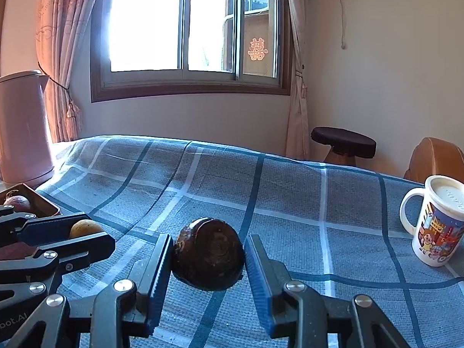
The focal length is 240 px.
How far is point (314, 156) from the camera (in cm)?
228.5
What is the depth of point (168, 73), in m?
1.353
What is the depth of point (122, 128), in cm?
122.7
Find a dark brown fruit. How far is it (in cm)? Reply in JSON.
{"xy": [209, 258], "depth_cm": 11.0}
